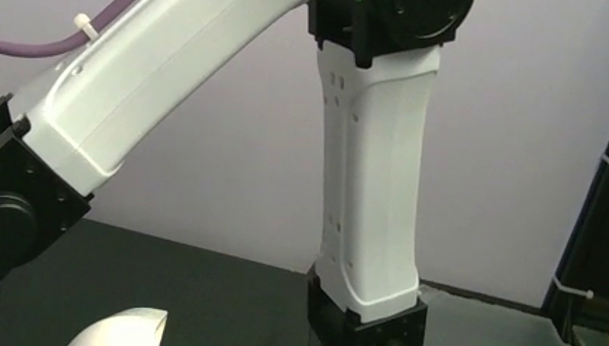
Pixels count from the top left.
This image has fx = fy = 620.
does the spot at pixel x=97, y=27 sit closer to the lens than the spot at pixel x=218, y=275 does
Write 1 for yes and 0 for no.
1

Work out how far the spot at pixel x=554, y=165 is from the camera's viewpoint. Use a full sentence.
The range from the camera to the spot at pixel x=554, y=165 is 77.5 cm.

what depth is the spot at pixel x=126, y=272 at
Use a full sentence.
The camera sees the spot at pixel x=126, y=272 at a depth of 68.8 cm.

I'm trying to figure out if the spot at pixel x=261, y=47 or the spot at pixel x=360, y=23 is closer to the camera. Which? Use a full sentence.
Of the spot at pixel x=261, y=47 and the spot at pixel x=360, y=23, the one in front from the camera's view is the spot at pixel x=360, y=23.

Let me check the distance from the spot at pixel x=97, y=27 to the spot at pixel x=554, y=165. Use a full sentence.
Between the spot at pixel x=97, y=27 and the spot at pixel x=554, y=165, the distance is 61.9 cm.

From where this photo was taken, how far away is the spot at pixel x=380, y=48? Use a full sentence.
Looking through the camera, the spot at pixel x=380, y=48 is about 34.7 cm away.

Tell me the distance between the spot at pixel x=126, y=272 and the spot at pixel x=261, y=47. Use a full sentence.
The distance from the spot at pixel x=126, y=272 to the spot at pixel x=261, y=47 is 31.1 cm.

